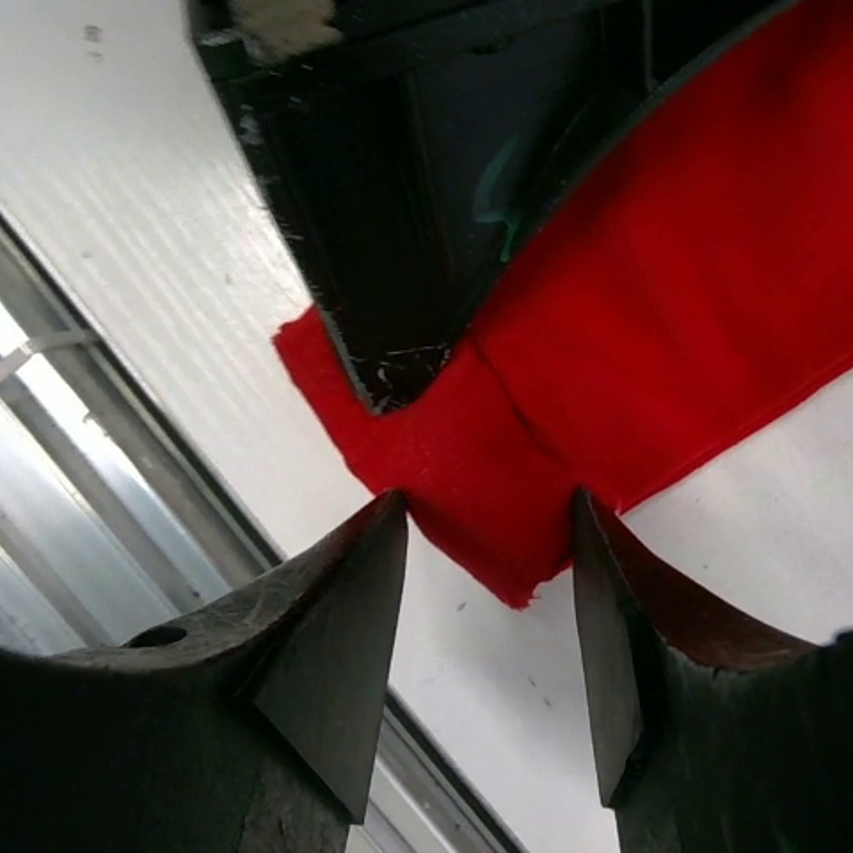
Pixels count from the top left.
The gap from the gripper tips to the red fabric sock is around 3.9 in.
